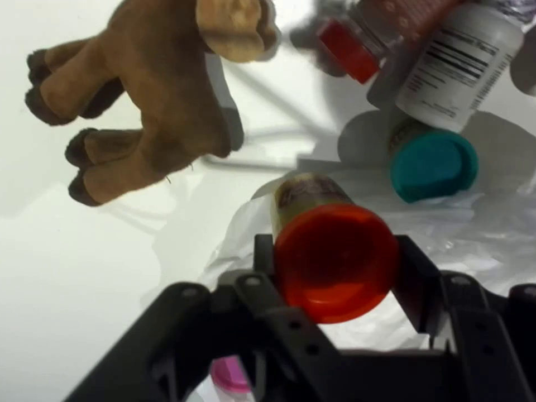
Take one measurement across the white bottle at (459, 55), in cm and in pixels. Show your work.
Physical size ≈ 4.4 cm
Opposite edges: (433, 37), (496, 81)
Size in the image = √((496 − 433)² + (81 − 37)²) = 77 px
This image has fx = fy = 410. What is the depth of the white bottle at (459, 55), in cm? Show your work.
Depth = focal length × physical size / size in the image = 410 × 4.4 / 77 = 23.4 cm
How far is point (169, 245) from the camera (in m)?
0.37
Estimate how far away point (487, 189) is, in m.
0.31
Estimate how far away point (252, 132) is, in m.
0.31
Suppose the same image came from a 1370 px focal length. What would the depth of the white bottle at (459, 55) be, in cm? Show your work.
Depth = focal length × physical size / size in the image = 1370 × 4.4 / 77 = 78.3 cm
